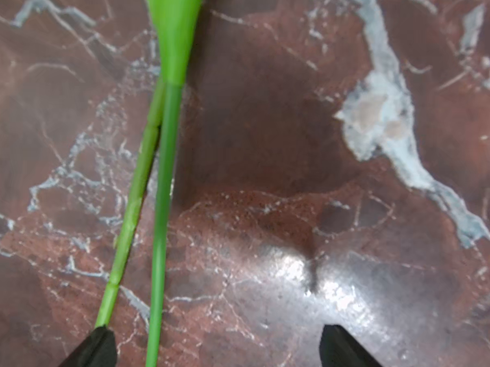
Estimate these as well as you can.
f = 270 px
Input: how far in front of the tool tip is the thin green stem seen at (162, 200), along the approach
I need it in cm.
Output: 2.6
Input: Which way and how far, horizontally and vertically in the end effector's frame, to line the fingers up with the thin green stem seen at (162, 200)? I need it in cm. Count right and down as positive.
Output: [-2.1, -3.6]
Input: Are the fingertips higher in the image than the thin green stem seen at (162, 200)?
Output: no
